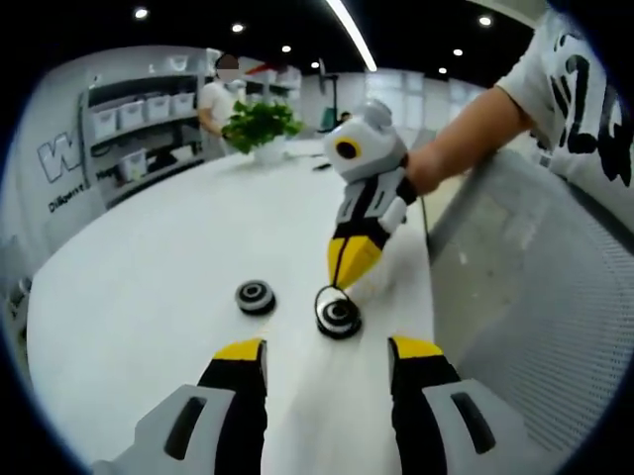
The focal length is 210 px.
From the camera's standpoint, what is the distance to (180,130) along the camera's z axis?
2.072 m

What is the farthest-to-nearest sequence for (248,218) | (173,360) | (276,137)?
(276,137) > (248,218) > (173,360)

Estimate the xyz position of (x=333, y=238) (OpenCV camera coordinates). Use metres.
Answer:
(0.010, -0.005, 0.213)

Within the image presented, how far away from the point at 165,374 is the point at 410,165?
14.12 inches

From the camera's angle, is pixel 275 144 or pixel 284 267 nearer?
pixel 284 267

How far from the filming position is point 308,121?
4662 millimetres

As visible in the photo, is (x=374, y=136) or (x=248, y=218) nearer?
(x=374, y=136)

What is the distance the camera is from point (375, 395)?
0.134 metres

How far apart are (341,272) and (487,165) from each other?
11.20 inches

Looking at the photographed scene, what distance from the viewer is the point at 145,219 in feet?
1.455

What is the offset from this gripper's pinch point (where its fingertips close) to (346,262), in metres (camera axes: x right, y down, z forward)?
(0.016, -0.042, 0.063)

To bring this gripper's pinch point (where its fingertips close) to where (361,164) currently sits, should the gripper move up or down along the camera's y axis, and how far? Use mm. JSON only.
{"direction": "up", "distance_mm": 142}

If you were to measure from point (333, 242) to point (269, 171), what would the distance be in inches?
25.55

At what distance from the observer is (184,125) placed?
2.099 meters

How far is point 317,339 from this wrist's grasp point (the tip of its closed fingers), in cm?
7.6

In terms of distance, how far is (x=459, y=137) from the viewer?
0.730 feet

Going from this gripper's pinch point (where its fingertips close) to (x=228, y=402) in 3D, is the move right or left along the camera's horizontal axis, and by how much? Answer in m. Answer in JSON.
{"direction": "left", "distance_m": 0.035}

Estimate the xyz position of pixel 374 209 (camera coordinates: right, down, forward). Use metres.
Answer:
(0.048, -0.032, 0.192)

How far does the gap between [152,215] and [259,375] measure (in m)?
0.629

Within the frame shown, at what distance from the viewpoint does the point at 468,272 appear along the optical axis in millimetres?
240

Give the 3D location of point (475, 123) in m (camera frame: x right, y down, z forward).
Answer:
(0.215, -0.170, 0.203)

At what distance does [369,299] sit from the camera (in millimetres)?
227

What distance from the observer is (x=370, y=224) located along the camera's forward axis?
18.4 centimetres

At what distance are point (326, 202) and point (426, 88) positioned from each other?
212.14 inches

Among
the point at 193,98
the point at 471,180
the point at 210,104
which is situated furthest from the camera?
the point at 193,98

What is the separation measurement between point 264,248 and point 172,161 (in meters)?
2.444

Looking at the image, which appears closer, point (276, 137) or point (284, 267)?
point (284, 267)
